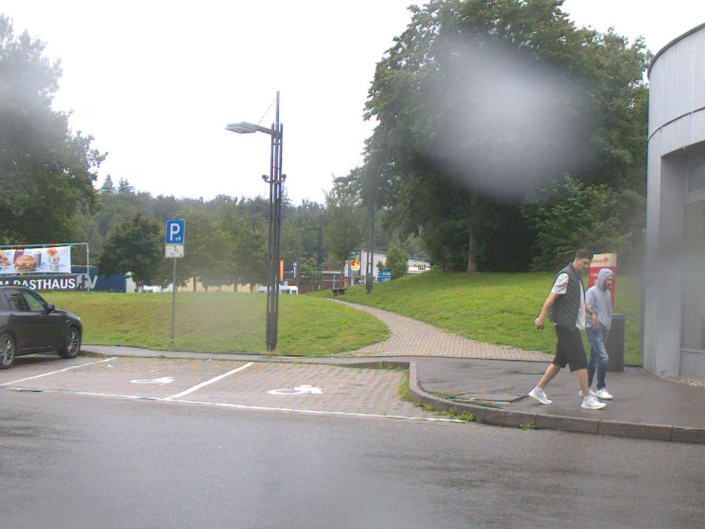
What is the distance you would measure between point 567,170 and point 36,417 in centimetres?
3590

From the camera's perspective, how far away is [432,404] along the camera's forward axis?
1295cm

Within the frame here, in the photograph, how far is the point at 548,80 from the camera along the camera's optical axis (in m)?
46.8

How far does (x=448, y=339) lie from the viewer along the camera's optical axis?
24106 millimetres

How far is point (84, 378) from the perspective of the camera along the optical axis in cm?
1825

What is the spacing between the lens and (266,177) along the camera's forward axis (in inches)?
916

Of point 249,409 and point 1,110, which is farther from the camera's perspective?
point 1,110

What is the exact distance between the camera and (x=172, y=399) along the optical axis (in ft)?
48.8

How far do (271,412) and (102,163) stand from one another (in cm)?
4437

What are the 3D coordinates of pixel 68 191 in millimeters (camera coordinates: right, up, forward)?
(-14822, 3645, 51419)

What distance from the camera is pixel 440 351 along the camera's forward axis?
21367 mm

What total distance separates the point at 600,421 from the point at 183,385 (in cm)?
814

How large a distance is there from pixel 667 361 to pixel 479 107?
28.3 metres

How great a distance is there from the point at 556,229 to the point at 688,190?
80.2 feet

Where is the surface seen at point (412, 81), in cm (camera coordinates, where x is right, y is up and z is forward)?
(252, 731, 4133)

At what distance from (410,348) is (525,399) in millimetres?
10209

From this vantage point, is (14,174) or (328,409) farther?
(14,174)

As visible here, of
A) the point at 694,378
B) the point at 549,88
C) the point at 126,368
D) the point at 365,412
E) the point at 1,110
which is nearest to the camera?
the point at 365,412

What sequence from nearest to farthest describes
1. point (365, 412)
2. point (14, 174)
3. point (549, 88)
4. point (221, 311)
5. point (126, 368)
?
point (365, 412), point (126, 368), point (221, 311), point (549, 88), point (14, 174)

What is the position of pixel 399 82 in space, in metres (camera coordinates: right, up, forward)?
(2.08, 7.68, 43.62)

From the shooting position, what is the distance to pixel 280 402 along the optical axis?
14.1 meters

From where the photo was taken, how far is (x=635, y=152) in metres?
43.5

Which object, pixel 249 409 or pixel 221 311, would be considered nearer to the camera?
pixel 249 409
